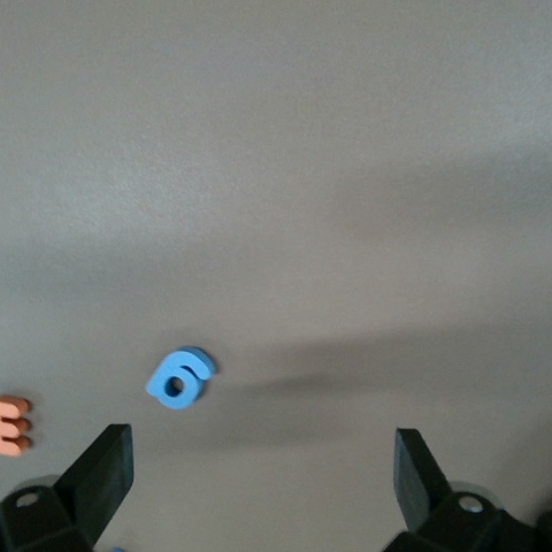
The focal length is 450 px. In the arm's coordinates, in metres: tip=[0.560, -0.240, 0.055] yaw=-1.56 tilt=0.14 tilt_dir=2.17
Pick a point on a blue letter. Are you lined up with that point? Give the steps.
Blue letter: pixel (179, 378)
Spot straight below the gripper: (286, 383)
Gap right in the picture ~ -0.055 m
Gap up in the picture ~ 0.002 m
Picture right, in the arm's axes = (cos(yaw), sin(yaw)) = (cos(-1.56), sin(-1.56)) = (0.011, -1.000)
Picture up, in the arm's axes = (-sin(yaw), cos(yaw)) = (1.000, 0.011)
Move = gap right * picture right + gap up * picture up = -0.055 * (0.011, -1.000) + 0.002 * (1.000, 0.011) = (0.001, 0.055) m
New position = tip + move = (0.560, -0.240) + (0.001, 0.055) = (0.561, -0.185) m
Distance to move = sqrt(0.001**2 + 0.055**2) = 0.055 m
Lined up (within 0.02 m)? 0.055 >= 0.02, so no
